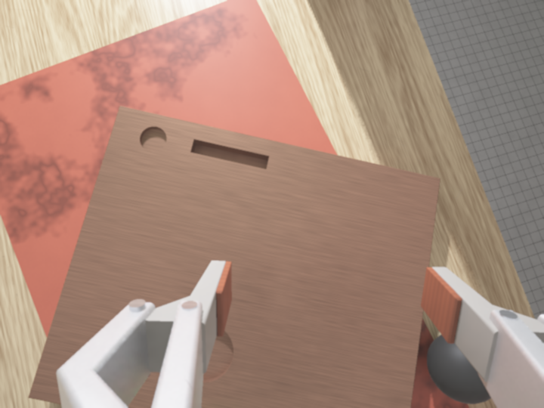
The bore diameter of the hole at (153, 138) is 15 mm.
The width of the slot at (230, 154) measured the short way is 8 mm.
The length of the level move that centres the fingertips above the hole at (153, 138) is 117 mm.
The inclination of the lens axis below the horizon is 80°.
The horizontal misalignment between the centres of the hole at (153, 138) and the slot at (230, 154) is 45 mm.
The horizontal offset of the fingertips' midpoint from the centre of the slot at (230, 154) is 82 mm.
